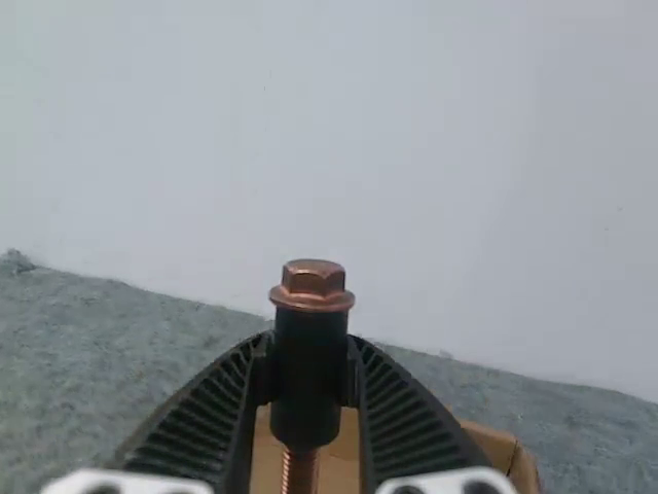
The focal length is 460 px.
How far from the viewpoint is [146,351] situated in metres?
0.335

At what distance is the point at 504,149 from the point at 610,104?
0.073m

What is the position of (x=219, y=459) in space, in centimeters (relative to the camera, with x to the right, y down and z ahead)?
(-2.1, 3.6, 7.9)

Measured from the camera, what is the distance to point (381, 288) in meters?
0.380

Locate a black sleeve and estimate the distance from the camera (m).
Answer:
[309, 376], 0.114 m

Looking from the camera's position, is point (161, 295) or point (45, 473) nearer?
point (45, 473)

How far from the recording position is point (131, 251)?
1.374 ft

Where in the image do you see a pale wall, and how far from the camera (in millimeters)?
(411, 124), 344 millimeters

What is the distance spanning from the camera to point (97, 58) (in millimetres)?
381

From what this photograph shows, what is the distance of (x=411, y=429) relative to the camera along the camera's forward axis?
86 millimetres

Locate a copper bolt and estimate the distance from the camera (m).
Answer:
[311,285], 0.112 m

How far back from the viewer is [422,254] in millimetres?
366

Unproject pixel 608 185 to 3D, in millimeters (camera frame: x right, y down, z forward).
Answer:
(188, -43, 327)

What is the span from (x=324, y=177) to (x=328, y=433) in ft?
0.880

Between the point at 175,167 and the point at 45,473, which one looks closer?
the point at 45,473

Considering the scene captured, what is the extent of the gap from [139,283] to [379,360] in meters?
0.369

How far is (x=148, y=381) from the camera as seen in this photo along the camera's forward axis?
0.302m

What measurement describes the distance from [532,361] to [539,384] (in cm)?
2.3

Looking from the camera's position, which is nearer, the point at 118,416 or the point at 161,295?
the point at 118,416

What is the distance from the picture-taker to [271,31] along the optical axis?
0.349m
